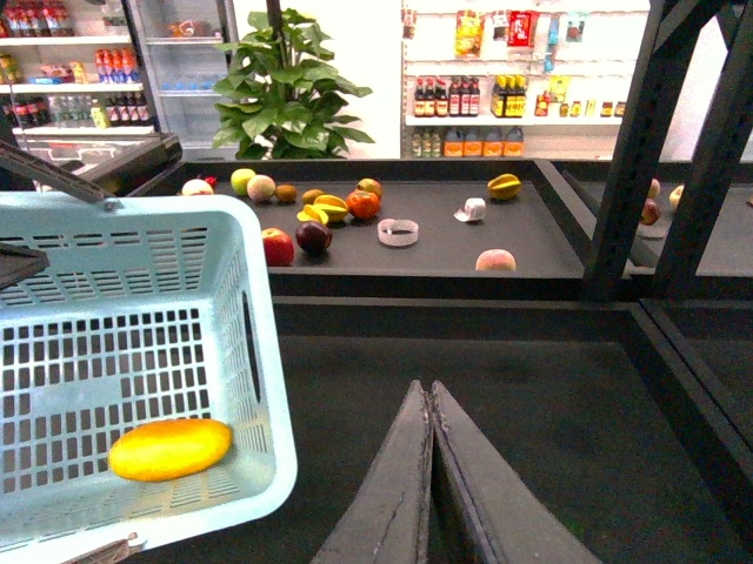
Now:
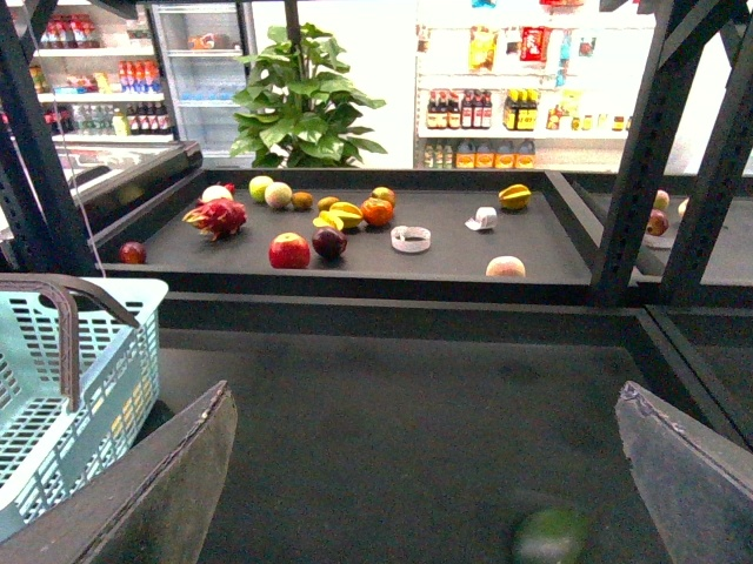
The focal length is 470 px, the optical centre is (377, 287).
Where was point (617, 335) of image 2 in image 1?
[610, 330]
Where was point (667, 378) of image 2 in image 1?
[663, 376]
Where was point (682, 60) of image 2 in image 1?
[678, 44]
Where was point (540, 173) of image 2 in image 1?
[529, 161]
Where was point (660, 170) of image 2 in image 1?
[655, 159]
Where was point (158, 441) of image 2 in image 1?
on the gripper
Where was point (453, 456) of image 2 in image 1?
hidden
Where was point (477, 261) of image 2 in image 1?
[466, 254]
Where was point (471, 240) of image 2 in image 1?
[460, 232]
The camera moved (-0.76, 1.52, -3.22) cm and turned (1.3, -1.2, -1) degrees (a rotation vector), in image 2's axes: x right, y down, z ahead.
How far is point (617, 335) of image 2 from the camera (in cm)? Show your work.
In image 1: (610, 330)
Lens distortion: small
Without the rotation = (610, 330) rotated by (-1.3, 1.2, 1) degrees = (622, 346)
Shift in y = 346 - 335 = 11 px
Pixels from centre = 346 - 287 = 59 px
Depth = (focal length · move down - pixels from centre · move ahead) / shift = (470 · 1.52 - 59 · (-3.22)) / 11 = (714.4 - (-189.98)) / 11 = 904.38 / 11 = 82.2 cm
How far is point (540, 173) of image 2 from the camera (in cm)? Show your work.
In image 1: (529, 161)
Lens distortion: small
Without the rotation = (529, 161) rotated by (-1.3, 1.2, 1) degrees = (541, 174)
Shift in x = 541 - 540 = 1 px, too small to triangulate
Depth ≈ 153.8 cm
